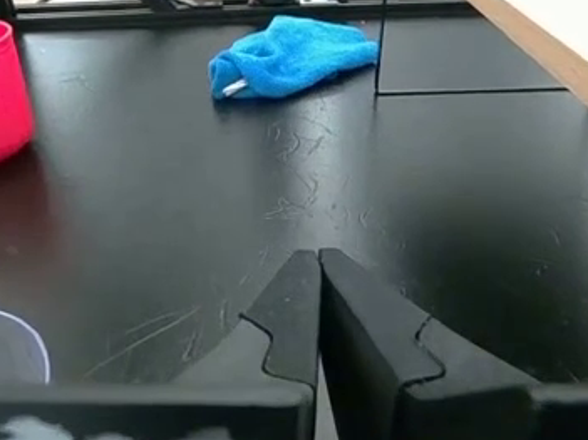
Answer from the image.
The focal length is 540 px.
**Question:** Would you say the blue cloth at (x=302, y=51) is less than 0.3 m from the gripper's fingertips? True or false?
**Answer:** False

